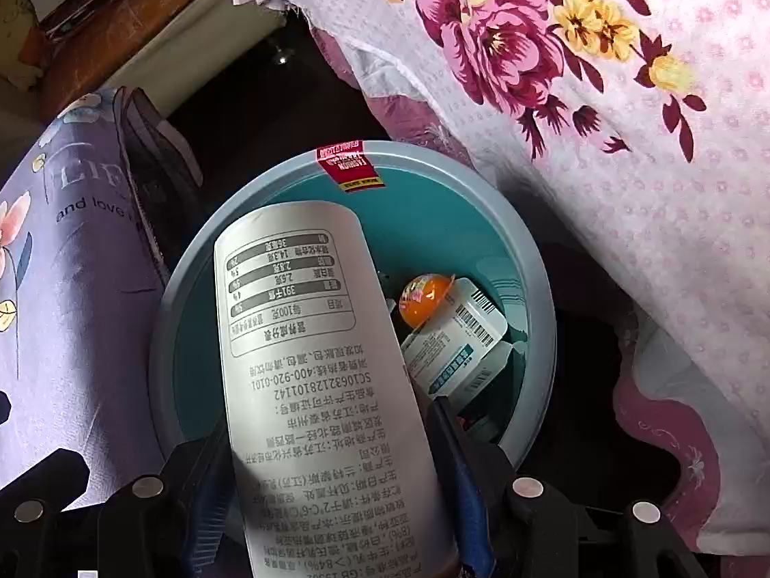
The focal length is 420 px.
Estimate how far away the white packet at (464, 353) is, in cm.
33.0
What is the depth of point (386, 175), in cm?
24.6
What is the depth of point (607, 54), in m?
0.13
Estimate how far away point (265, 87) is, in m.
1.07
